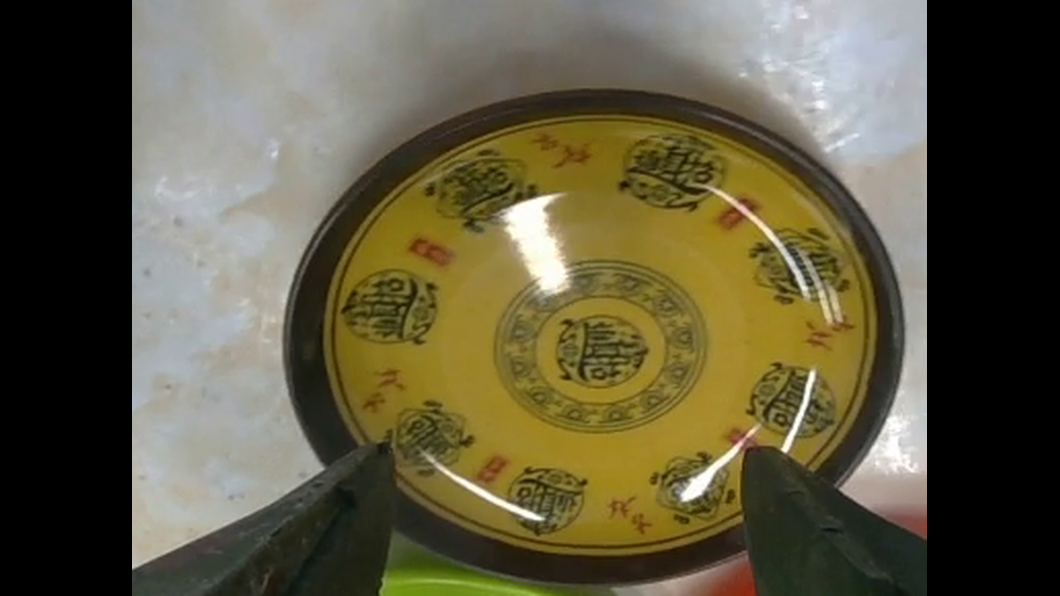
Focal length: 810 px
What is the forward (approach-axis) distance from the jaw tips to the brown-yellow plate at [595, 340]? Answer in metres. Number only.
0.055
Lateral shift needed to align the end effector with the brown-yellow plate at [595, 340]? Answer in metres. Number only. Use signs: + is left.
-0.005
